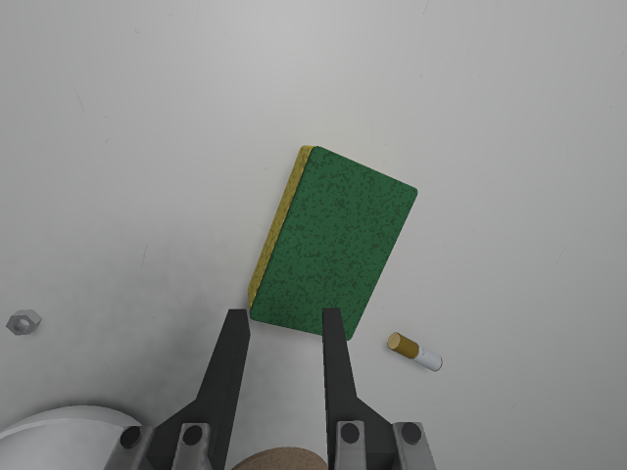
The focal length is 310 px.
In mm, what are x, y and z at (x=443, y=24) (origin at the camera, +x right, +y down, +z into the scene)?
(81, -132, 196)

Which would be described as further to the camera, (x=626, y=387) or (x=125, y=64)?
(x=626, y=387)

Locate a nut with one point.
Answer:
[22, 327]

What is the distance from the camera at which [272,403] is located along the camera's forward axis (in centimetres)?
24.8

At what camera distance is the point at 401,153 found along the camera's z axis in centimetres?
21.4

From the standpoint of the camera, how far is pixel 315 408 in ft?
0.851

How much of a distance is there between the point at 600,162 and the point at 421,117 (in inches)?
6.64

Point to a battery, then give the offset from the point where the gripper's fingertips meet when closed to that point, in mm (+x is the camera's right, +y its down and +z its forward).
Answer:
(414,352), offset (91, 60, 130)

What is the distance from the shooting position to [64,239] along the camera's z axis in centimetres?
18.1

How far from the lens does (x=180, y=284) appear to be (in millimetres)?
204

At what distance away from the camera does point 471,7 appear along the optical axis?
0.197 metres

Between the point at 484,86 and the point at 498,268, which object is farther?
the point at 498,268

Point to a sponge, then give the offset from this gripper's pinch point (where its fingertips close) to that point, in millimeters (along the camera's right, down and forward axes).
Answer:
[327, 242], offset (19, -29, 60)

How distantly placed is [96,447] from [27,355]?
0.267ft

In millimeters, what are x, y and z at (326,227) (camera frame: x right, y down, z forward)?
(7, -4, 176)

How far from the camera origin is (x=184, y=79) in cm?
17.2

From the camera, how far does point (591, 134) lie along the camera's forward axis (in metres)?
0.246

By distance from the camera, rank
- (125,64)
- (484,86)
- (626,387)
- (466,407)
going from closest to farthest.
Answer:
(125,64) < (484,86) < (466,407) < (626,387)

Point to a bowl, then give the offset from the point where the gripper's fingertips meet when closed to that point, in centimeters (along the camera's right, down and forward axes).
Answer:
(63, 439), offset (-15.8, 10.4, 9.2)

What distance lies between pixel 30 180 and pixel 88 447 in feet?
0.601

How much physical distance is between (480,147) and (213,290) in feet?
0.701
